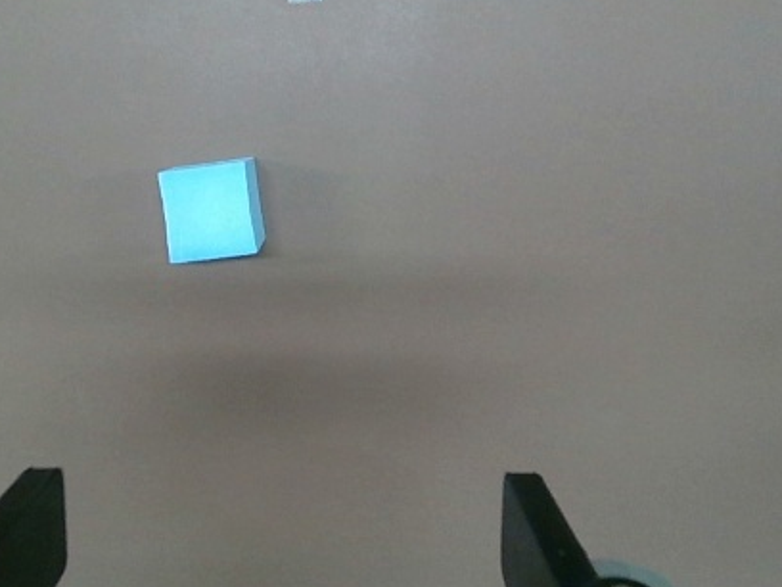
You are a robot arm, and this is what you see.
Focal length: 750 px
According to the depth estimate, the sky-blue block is 0.493 meters from the camera.
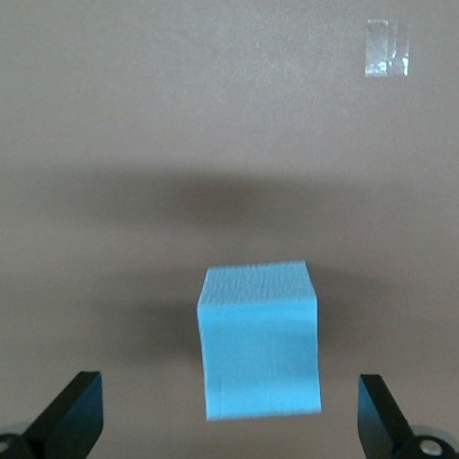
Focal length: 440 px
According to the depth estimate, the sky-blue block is 0.210 meters from the camera.
